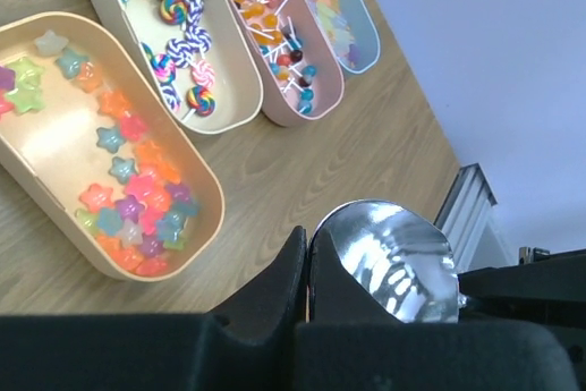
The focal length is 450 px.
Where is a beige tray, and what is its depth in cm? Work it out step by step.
Position in the image: (45, 146)
Endpoints: (32, 196), (151, 90)
Apparent size = √((151 - 32)² + (196 - 90)²) = 159 px
Physical size ≈ 10.7 cm
Depth = focal length · physical size / apparent size = 450 · 10.7 / 159 = 30.3 cm
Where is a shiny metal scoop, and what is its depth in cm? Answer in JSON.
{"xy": [390, 248], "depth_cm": 21.1}
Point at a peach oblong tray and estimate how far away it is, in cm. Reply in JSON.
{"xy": [279, 98], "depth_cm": 42.3}
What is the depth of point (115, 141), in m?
0.334
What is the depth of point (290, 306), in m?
0.082
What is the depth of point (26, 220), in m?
0.290
